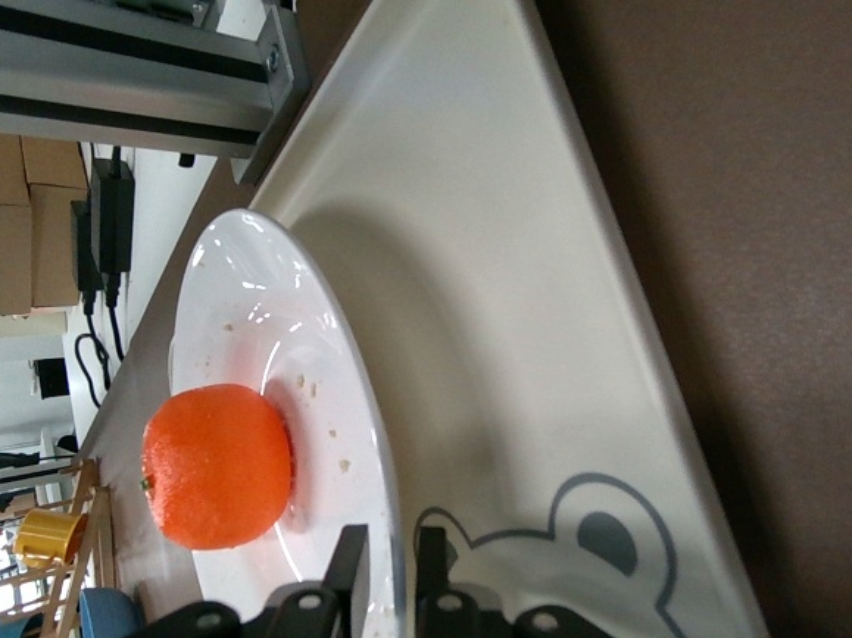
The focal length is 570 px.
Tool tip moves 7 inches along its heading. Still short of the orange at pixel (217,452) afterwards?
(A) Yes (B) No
B

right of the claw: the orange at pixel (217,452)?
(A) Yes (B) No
B

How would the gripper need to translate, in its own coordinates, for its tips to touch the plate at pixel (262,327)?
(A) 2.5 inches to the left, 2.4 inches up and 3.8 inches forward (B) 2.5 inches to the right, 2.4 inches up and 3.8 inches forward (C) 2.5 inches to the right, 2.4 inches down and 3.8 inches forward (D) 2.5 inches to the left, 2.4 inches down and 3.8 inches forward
A

